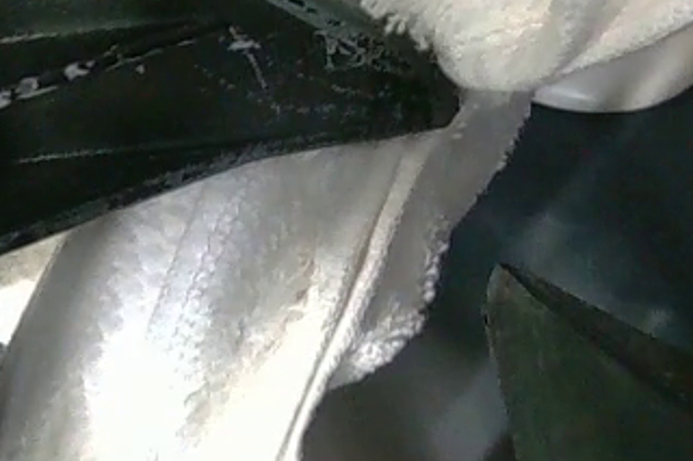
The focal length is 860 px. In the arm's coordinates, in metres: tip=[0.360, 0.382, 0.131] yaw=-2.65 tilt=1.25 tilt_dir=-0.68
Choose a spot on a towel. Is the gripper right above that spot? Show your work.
Towel: at (193, 379)
Where the gripper would land: (239, 277)
Offset right in the image ≈ 0.004 m
Offset up in the image ≈ -0.017 m
Image right, in the arm's axes = (cos(yaw), sin(yaw)) = (cos(-2.65), sin(-2.65)) = (-0.882, -0.472)
Image up, in the arm's axes = (-sin(yaw), cos(yaw)) = (0.472, -0.882)
Move = offset right · image right + offset up · image up = 0.004 · (-0.882, -0.472) + (-0.017) · (0.472, -0.882) = (-0.012, 0.013) m
Goal = tip + move = (0.360, 0.382) + (-0.012, 0.013) = (0.348, 0.395) m
Length of the move = √((-0.012)² + 0.013²) = 0.018 m
Lined up (within 0.02 m)? 0.018 < 0.02, so yes
